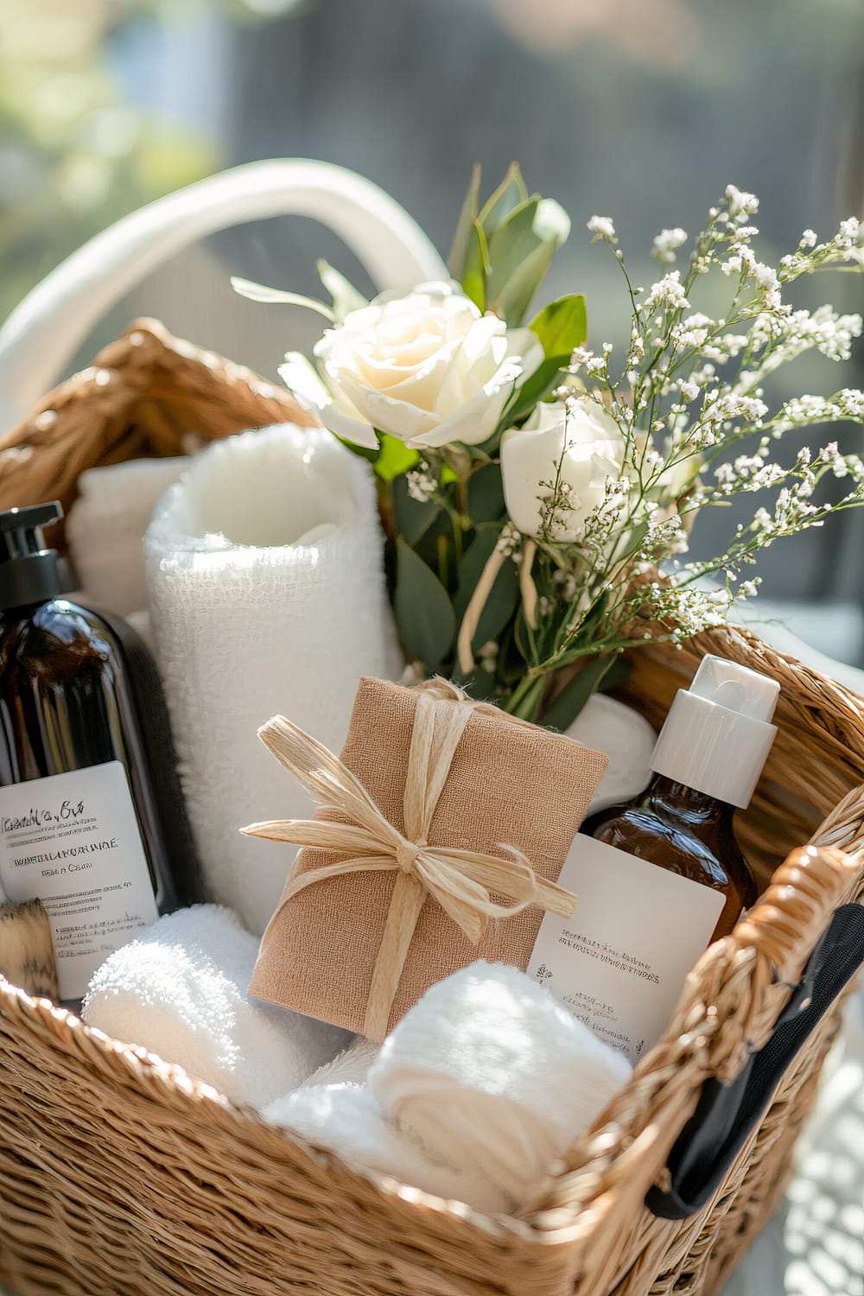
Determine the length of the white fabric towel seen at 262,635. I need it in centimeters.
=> 21.2 cm
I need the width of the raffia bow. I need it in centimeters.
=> 12.0 cm
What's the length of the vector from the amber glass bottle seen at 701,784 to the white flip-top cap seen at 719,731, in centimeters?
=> 2.0 cm
